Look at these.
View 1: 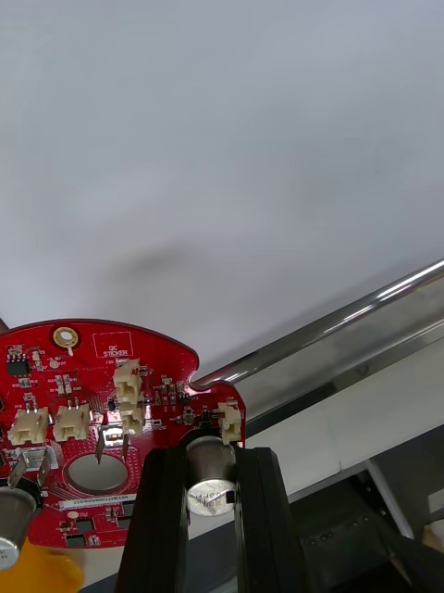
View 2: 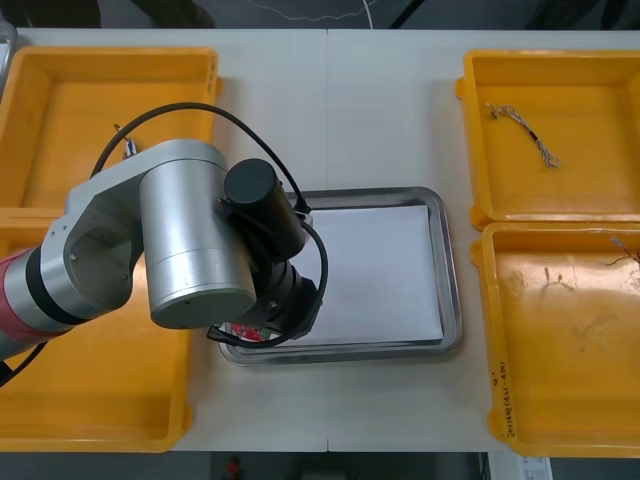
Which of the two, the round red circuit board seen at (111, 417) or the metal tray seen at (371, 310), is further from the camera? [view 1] metal tray
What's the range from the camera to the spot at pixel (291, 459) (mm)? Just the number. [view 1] 248
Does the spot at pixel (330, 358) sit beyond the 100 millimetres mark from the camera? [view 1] Yes
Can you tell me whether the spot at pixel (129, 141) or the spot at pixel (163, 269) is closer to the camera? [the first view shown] spot at pixel (129, 141)
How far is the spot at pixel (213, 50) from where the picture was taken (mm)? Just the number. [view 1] 139
